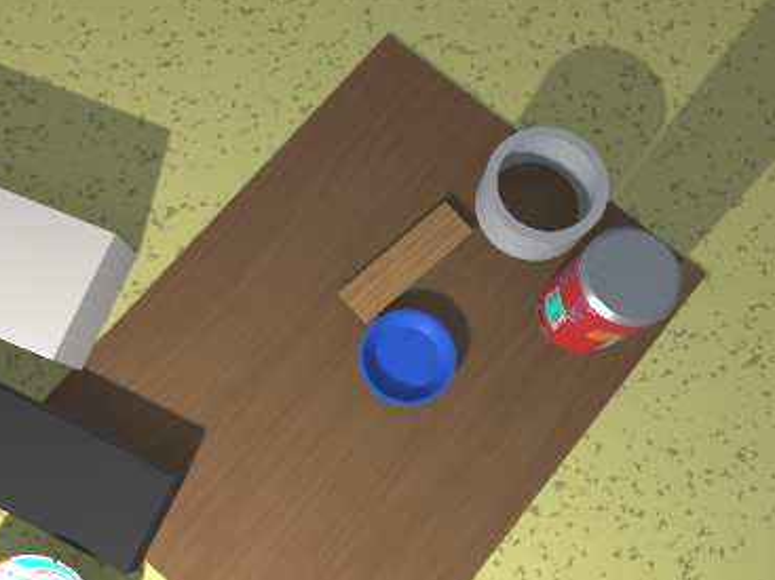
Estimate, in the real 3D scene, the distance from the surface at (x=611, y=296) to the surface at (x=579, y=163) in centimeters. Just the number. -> 15.6
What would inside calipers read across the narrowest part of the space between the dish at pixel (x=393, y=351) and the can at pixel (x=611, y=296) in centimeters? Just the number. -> 7.1
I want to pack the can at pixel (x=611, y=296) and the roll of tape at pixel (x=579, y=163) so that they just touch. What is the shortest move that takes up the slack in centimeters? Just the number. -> 1.6
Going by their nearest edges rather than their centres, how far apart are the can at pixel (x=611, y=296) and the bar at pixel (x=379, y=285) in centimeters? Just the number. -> 7.2
